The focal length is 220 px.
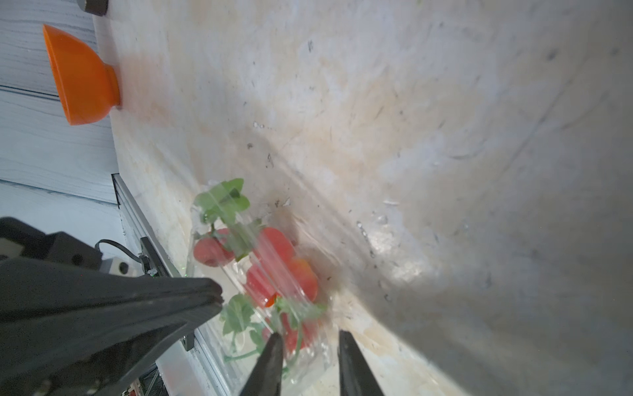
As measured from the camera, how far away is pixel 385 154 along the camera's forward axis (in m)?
0.081

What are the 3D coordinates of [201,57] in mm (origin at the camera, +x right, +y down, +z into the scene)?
(-76, -95, 152)

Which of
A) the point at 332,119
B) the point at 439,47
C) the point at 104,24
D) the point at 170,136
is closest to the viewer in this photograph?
the point at 439,47

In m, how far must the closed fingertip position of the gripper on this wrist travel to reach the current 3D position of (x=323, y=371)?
0.055

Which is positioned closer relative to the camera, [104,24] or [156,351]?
[156,351]

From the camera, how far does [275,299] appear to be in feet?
0.324

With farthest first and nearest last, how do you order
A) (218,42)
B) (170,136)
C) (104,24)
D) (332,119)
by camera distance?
1. (104,24)
2. (170,136)
3. (218,42)
4. (332,119)

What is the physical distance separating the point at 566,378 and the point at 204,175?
21.6 centimetres

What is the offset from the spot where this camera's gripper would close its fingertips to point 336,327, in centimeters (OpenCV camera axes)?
(1.2, 0.9, 2.2)

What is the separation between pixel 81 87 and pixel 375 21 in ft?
1.233

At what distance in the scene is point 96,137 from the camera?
0.428 m

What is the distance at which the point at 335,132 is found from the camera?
0.093m

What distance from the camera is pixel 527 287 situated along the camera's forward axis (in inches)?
2.43

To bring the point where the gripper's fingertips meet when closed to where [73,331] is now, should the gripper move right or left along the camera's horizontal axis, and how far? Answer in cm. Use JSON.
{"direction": "left", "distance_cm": 8.0}

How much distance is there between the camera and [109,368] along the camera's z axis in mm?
102

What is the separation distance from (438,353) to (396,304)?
0.021 meters

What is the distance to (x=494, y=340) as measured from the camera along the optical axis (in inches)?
2.74

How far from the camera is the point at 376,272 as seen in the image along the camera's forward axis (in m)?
0.094

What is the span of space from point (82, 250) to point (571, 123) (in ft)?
0.691

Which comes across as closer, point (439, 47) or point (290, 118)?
point (439, 47)

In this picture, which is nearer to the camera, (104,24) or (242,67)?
(242,67)

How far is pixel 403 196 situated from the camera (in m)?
0.079

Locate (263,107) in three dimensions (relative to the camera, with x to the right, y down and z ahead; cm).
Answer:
(-2.7, -4.9, 12.0)

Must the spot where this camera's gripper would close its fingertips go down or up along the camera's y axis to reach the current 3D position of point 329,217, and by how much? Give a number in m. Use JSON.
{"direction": "up", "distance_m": 0.045}

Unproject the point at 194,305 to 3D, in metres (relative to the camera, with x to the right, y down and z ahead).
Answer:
(-0.049, 0.039, 0.092)

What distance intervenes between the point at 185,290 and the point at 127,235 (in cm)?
57.8

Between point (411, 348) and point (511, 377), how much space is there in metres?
0.031
